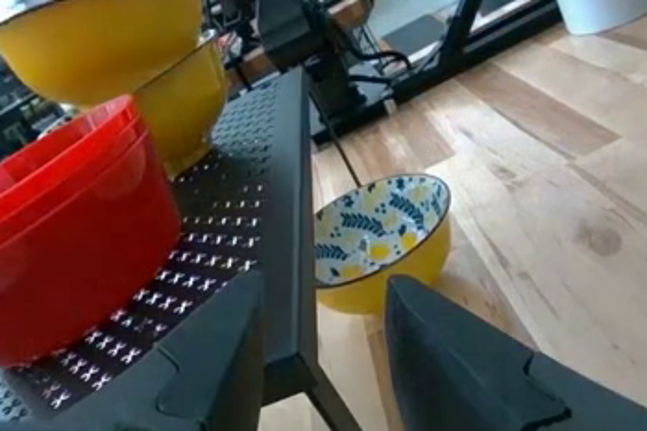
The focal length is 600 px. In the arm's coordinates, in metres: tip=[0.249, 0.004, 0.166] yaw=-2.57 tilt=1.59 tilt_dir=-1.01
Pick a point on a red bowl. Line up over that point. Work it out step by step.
Red bowl: at (23, 300)
Going straight down, the gripper lands: below the picture
Gap right in the picture ≈ -0.098 m
Gap up in the picture ≈ 0.071 m
Picture right, in the arm's axes = (cos(yaw), sin(yaw)) = (cos(-2.57), sin(-2.57)) = (-0.841, -0.541)
Picture up, in the arm's axes = (-sin(yaw), cos(yaw)) = (0.541, -0.841)
Move = gap right * picture right + gap up * picture up = -0.098 * (-0.841, -0.541) + 0.071 * (0.541, -0.841) = (0.121, -0.007) m
Target = tip + move = (0.249, 0.004) + (0.121, -0.007) = (0.370, -0.003) m
Distance to move = sqrt(0.121^2 + (-0.007)^2) = 0.121 m
Already lined up (within 0.02 m)? 0.121 >= 0.02, so no
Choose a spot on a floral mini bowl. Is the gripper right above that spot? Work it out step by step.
Floral mini bowl: at (383, 226)
Going straight down, the gripper lands: below the picture
Gap right in the picture ≈ 0.008 m
Gap up in the picture ≈ 0.306 m
Picture right, in the arm's axes = (cos(yaw), sin(yaw)) = (cos(-2.57), sin(-2.57)) = (-0.841, -0.541)
Picture up, in the arm's axes = (-sin(yaw), cos(yaw)) = (0.541, -0.841)
Move = gap right * picture right + gap up * picture up = 0.008 * (-0.841, -0.541) + 0.306 * (0.541, -0.841) = (0.159, -0.262) m
Target = tip + move = (0.249, 0.004) + (0.159, -0.262) = (0.408, -0.258) m
Distance to move = sqrt(0.159^2 + (-0.262)^2) = 0.306 m
Lined up (within 0.02 m)? 0.306 >= 0.02, so no
